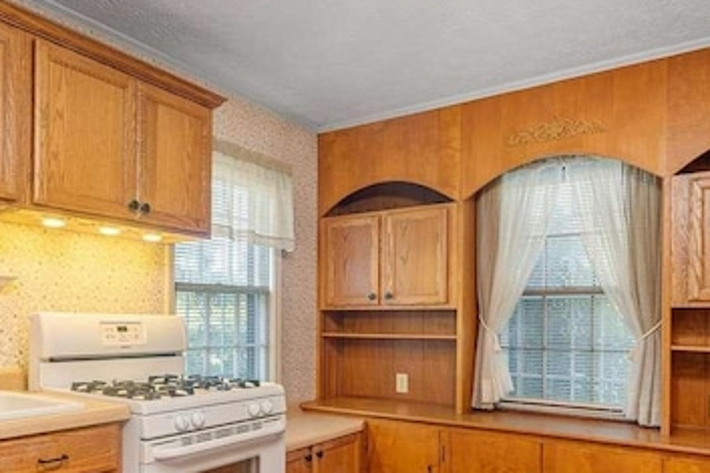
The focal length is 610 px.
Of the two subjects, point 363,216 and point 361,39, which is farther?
point 363,216

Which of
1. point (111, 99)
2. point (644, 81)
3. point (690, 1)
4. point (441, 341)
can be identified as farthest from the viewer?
point (441, 341)

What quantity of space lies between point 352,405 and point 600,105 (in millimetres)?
2125

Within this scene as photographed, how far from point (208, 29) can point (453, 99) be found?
1593mm

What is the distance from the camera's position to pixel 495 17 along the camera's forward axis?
2843 mm

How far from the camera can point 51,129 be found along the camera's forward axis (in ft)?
6.83

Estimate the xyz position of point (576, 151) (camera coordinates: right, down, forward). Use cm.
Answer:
(110, -41, 345)

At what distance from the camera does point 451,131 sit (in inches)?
150

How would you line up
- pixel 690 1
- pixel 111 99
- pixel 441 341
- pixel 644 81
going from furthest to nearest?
pixel 441 341 → pixel 644 81 → pixel 690 1 → pixel 111 99

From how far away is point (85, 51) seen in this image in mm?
2230

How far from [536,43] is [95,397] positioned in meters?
2.50

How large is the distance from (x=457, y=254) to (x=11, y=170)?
2.48m

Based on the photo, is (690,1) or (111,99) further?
(690,1)

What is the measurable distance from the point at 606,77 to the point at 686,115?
42 cm

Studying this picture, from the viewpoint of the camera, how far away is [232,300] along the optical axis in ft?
11.5

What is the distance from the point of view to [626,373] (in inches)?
138

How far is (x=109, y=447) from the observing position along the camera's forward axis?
1829 mm

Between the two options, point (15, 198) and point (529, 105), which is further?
point (529, 105)

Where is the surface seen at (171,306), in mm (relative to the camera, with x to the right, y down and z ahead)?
(-920, 351, 2955)

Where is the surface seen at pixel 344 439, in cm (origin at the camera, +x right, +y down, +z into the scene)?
(-6, 113, 335)

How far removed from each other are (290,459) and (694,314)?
83.7 inches

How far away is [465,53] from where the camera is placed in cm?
319

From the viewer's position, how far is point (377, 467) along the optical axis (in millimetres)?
3483
